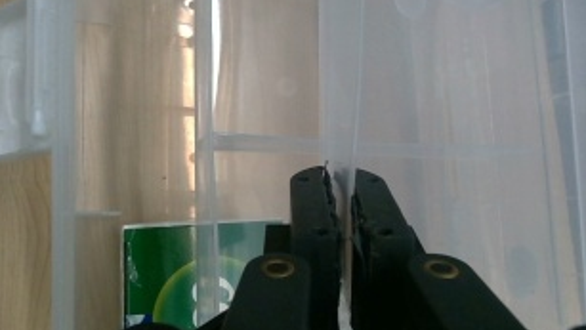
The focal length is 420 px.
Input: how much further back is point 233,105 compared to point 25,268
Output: 5.9 centimeters
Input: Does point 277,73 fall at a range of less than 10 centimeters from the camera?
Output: nope
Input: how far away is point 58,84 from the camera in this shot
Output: 15.0 centimeters
